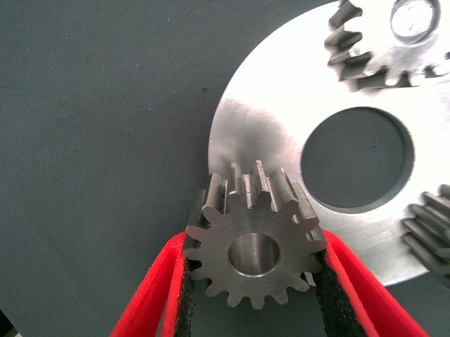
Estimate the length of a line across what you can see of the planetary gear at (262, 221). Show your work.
Actual size ~ 4.8 cm
Opposite edges: (232, 306), (281, 169)
Size in the image = sqrt((281 - 232)**2 + (306 - 169)**2) = 145 px
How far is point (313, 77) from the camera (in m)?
0.116
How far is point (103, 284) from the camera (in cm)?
16.4
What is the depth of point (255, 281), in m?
0.083
